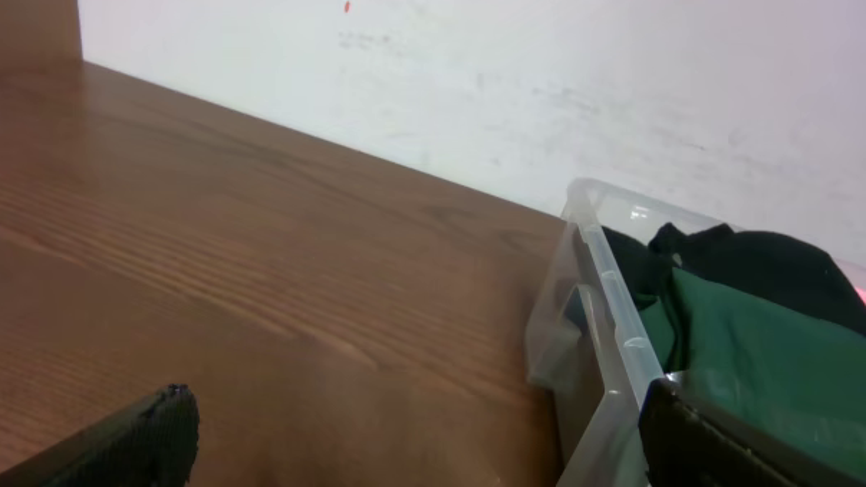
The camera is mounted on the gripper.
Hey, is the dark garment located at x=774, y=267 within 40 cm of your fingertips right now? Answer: Yes.
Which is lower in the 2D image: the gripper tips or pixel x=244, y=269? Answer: The gripper tips.
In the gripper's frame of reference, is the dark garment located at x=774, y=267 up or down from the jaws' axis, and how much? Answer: Down 7.3 cm.
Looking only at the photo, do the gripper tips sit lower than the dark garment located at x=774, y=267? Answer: Yes.
